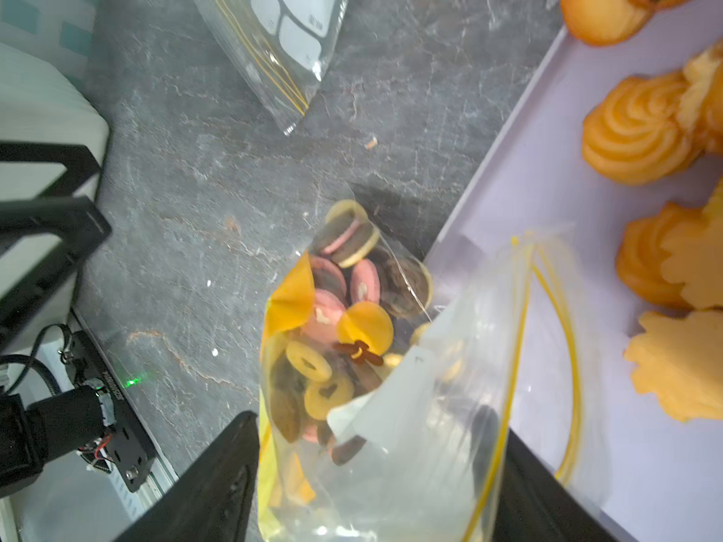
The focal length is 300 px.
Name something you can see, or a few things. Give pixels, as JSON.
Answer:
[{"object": "ziploc bag", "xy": [403, 493]}]

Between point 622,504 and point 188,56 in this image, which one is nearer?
point 622,504

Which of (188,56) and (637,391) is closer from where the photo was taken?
(637,391)

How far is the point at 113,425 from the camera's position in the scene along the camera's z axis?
36.5cm

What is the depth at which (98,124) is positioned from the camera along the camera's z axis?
323 mm

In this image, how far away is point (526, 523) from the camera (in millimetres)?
69

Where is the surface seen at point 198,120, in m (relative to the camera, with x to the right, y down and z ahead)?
(-0.145, -0.125, 0.266)

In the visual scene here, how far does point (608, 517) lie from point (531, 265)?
11.8 cm

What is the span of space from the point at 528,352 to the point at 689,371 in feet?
0.188

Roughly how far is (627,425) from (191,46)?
392 mm

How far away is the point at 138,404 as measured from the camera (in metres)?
0.355

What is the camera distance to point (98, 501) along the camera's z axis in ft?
1.381

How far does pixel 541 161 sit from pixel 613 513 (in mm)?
162

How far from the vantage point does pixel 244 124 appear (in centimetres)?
24.2

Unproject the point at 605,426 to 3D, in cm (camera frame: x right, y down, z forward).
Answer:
(11.6, 6.9, 14.8)

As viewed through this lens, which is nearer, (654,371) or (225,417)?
(654,371)

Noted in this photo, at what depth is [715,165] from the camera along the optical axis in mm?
121

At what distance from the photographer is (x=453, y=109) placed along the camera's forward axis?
0.168m
